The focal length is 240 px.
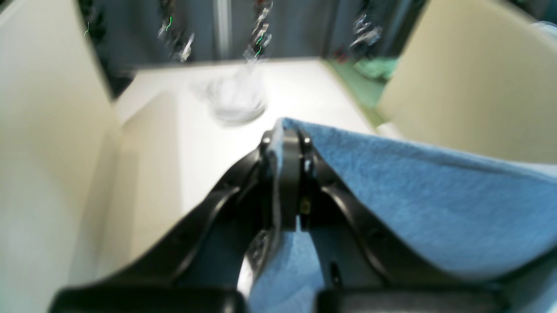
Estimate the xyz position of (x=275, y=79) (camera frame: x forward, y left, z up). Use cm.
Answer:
(104.9, 3.2, 35.2)

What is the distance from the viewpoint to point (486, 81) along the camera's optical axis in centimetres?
55.8

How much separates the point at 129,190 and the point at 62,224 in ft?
0.81

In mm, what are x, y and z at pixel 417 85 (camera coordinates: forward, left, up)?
(742, -424, 231)

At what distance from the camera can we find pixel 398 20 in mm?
1155

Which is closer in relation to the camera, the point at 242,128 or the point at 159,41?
the point at 242,128

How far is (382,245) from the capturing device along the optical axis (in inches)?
2.34

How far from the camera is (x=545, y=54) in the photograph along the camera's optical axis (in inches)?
17.78

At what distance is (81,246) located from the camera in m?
0.45

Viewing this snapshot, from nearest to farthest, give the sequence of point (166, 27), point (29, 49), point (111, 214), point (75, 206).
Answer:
point (29, 49)
point (75, 206)
point (111, 214)
point (166, 27)

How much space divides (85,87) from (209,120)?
376 millimetres

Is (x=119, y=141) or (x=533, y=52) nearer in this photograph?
(x=533, y=52)

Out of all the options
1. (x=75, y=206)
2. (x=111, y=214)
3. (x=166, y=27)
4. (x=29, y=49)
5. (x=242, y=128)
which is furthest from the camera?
(x=166, y=27)

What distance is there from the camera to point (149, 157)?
0.73m

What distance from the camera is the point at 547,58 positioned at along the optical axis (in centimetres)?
45.1

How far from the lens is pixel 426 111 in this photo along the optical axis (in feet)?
2.37

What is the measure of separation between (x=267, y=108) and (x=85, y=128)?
55.7 centimetres

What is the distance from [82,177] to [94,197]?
0.216 ft

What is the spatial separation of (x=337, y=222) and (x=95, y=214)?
62.5cm

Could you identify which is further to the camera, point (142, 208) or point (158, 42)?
point (158, 42)

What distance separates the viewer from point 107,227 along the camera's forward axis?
57.0 cm

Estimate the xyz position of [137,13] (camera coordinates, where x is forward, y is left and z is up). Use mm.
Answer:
(922, 574, 574)

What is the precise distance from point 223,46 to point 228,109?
0.40 meters
